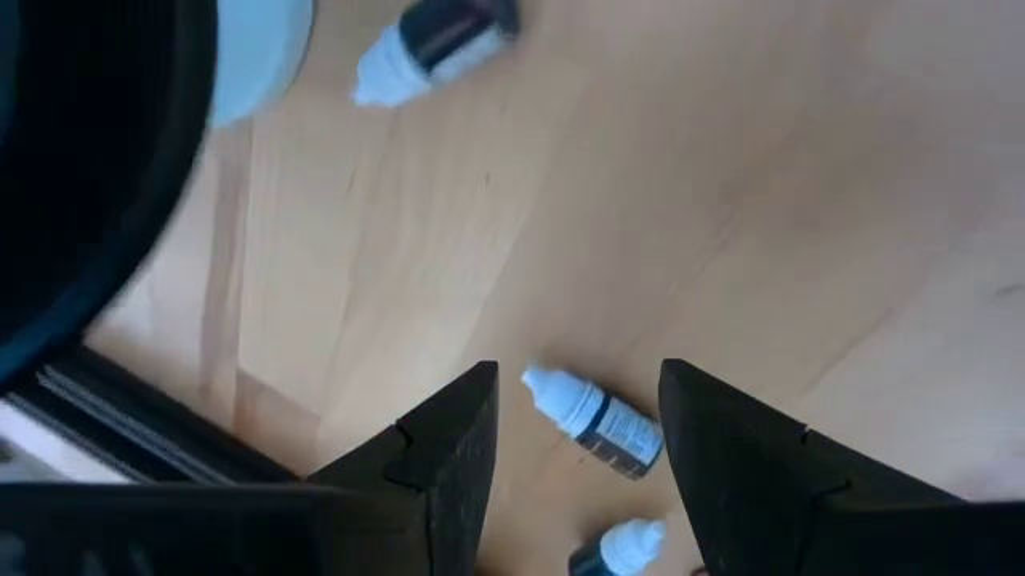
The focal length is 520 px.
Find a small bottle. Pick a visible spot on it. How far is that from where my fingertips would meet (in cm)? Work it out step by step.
Where the fingertips would meet: at (565, 384), depth ≈ 11.0 cm
Small bottle: at (596, 418), depth ≈ 15.8 cm
Ahead = object depth - fingertip depth = 15.8 - 11.0 = 4.8 cm
Right of the fingertips ≈ 1.4 cm
Down from the fingertips ≈ 1.9 cm
Straight-line distance = √(ahead² + right² + down²) = √(4.8² + 1.4² + 1.9²) = 5.3 cm
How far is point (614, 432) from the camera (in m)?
0.158
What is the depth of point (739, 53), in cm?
11.1
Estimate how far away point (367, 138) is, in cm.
15.1
